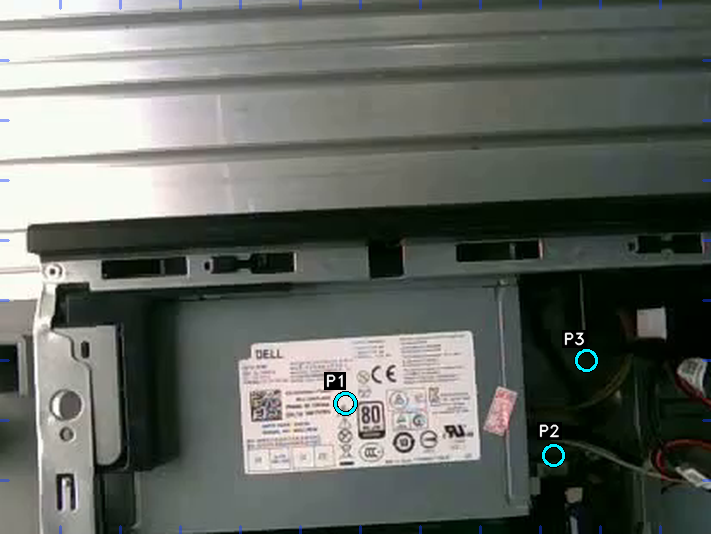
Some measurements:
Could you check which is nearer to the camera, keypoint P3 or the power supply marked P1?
Between the power supply marked P1 and keypoint P3, the nearer to the camera turns out to be the power supply marked P1.

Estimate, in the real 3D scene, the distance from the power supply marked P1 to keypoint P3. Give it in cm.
Measured point to point, the power supply marked P1 and keypoint P3 are 20.0cm apart.

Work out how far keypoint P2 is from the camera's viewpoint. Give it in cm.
Keypoint P2 is at a depth of 35.9cm.

